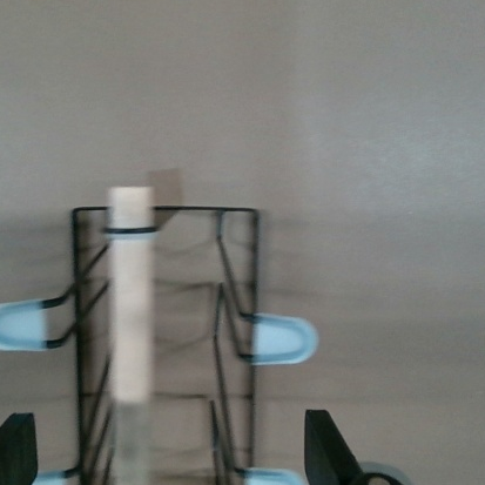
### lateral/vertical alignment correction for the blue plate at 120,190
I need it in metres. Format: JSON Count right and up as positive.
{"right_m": null, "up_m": null}

